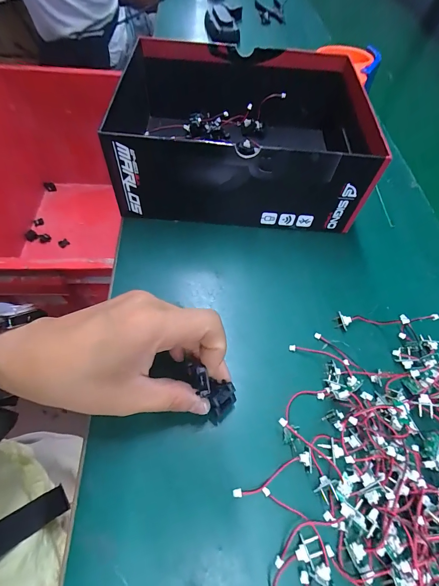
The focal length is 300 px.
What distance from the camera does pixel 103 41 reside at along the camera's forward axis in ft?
2.784

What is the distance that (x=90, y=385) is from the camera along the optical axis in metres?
0.168

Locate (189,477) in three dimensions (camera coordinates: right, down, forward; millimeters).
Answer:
(-20, 121, 200)

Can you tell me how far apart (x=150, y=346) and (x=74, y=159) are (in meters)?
0.893

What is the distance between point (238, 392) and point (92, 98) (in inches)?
31.57

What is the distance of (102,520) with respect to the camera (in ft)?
0.590

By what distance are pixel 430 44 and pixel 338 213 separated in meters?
1.440

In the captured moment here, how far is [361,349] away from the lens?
0.254 metres

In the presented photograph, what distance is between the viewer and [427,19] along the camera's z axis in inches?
43.78

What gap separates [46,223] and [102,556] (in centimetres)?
84.3

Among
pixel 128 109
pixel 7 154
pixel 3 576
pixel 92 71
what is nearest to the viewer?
pixel 3 576

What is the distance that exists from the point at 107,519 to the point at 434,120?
191.4 cm

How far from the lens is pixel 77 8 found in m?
0.748

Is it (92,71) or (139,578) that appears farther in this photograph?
(92,71)

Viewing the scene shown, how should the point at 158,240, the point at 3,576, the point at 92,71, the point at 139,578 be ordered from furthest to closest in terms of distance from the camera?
the point at 92,71, the point at 158,240, the point at 3,576, the point at 139,578

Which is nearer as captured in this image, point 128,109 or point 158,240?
point 158,240

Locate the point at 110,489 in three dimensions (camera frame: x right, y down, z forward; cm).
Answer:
(-6.7, 12.2, 18.8)

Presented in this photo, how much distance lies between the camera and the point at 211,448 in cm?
21.1

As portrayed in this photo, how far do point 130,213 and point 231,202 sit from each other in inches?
4.12

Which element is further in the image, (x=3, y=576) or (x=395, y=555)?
(x=3, y=576)

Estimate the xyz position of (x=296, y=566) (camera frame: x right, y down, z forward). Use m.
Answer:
(0.044, 0.156, 0.174)

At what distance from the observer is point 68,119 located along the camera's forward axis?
76.3cm

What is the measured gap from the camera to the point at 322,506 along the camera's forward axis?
19.3 cm
